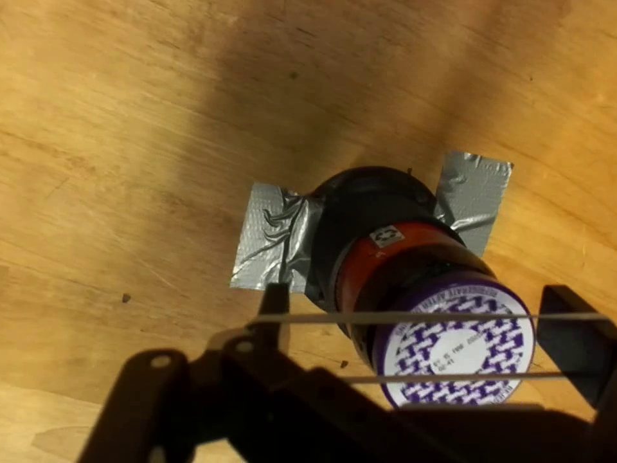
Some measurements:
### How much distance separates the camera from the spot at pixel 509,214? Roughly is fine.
317 millimetres

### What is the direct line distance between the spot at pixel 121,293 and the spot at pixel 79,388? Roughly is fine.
71 millimetres

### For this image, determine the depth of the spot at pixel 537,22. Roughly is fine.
281 millimetres

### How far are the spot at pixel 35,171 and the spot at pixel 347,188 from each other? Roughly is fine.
175 millimetres

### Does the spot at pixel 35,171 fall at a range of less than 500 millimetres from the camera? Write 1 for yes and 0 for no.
1

